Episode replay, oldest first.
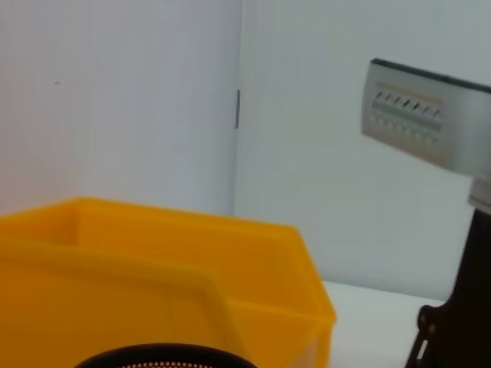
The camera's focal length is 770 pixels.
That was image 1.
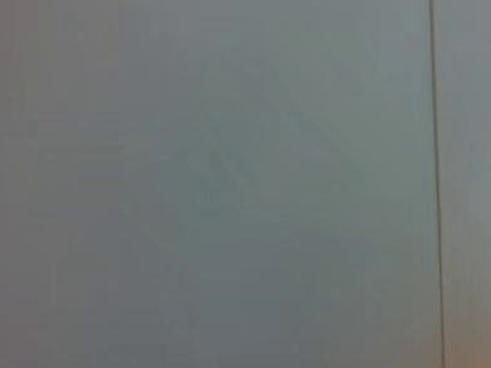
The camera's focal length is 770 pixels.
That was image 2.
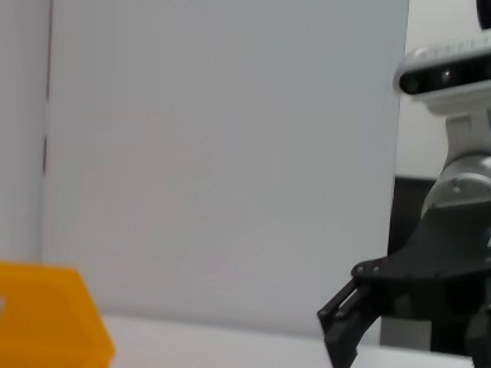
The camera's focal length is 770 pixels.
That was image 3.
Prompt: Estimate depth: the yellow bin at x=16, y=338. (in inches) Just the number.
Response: 22.8

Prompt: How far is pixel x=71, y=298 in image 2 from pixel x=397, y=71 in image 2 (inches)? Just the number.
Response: 10.8

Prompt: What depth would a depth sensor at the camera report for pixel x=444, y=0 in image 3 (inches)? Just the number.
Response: 99.3

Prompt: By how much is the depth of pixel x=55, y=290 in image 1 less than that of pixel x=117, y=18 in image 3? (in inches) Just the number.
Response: 16.2

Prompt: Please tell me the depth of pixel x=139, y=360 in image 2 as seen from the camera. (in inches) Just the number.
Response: 15.2

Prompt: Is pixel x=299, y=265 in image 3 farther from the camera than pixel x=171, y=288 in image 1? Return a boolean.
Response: true

